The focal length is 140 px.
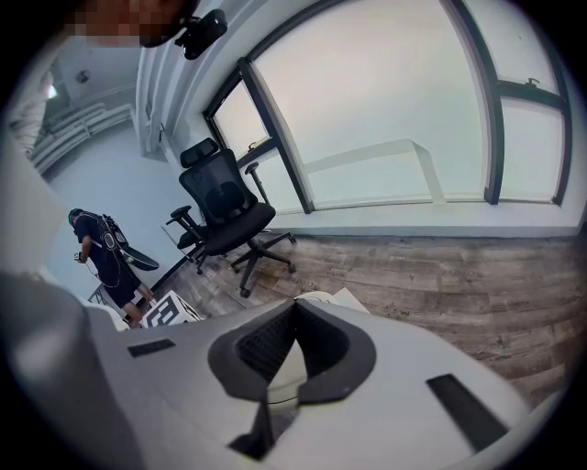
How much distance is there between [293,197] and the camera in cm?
161.1

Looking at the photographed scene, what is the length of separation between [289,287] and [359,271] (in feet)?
1.52

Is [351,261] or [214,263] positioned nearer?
[351,261]

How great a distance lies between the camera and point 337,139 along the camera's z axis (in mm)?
991

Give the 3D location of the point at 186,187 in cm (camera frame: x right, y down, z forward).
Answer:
(-95.9, -39.2, 101.2)

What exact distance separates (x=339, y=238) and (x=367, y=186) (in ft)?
1.72

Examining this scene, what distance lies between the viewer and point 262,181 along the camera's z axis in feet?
5.59

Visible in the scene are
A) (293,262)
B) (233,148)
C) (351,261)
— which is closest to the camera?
(351,261)

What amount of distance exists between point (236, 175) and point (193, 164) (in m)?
0.43

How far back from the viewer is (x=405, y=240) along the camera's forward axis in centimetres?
78.3

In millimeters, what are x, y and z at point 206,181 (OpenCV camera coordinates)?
(-777, -447, 1061)

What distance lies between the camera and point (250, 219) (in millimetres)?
923

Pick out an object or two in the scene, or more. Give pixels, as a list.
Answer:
- distant person (111, 252)

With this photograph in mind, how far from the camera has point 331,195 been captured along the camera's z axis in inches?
53.60

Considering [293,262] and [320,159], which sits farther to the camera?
[320,159]

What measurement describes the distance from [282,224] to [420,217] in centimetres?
130.0

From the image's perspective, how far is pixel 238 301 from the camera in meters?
0.96

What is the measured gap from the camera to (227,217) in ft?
3.87
